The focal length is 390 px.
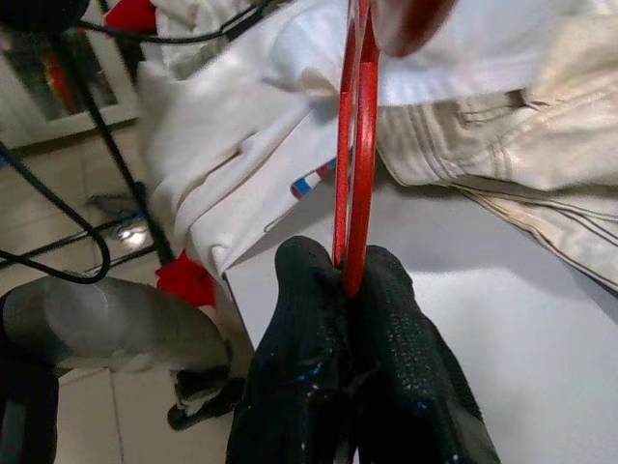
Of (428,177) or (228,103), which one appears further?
(228,103)

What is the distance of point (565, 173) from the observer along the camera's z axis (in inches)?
9.22

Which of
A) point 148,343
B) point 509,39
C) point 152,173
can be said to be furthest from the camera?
point 148,343

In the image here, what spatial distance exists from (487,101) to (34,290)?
417mm

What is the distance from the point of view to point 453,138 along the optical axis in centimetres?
24.2

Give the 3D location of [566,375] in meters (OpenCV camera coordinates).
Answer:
(0.141, 0.079, 0.211)

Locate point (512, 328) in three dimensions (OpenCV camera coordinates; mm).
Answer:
(120, 58, 227)

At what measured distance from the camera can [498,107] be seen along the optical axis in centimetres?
23.6

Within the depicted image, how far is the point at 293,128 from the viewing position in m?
0.32

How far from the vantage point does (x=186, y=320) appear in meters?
0.54

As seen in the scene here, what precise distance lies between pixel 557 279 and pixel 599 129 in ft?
0.31

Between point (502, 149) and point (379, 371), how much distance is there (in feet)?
0.71

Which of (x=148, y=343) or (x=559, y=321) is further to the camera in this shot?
(x=148, y=343)

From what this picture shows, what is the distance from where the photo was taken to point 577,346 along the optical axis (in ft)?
0.72

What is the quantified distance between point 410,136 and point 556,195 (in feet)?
0.32

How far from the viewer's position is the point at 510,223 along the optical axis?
0.865 feet

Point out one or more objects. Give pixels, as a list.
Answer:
- red wire [352,145]

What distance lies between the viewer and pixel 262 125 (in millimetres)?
330
